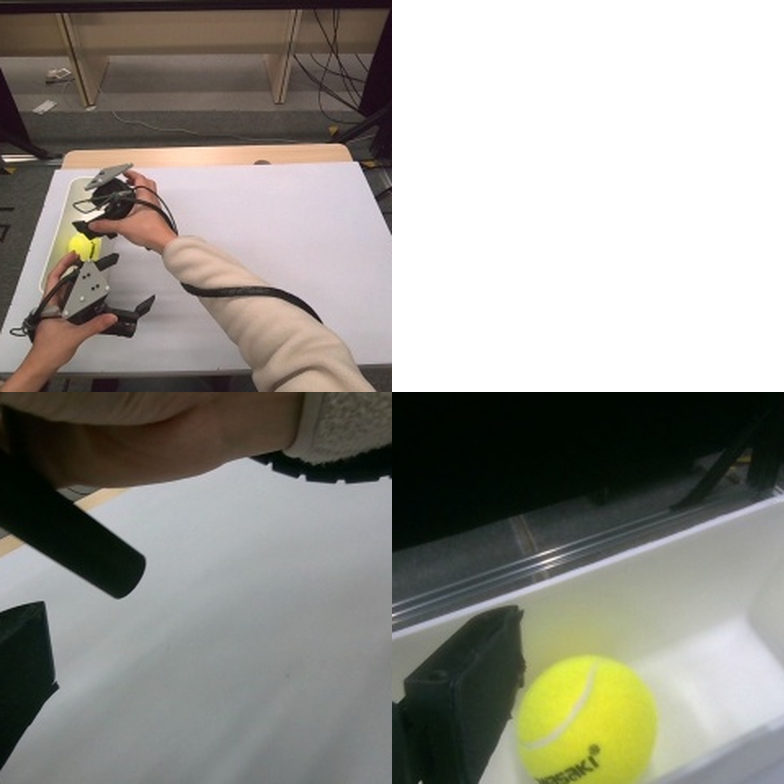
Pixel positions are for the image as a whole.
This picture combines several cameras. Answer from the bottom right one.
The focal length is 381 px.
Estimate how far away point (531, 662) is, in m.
0.19
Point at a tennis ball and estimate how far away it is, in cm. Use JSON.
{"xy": [587, 728], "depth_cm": 15.3}
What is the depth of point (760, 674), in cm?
23.7
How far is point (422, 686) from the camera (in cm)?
6.1
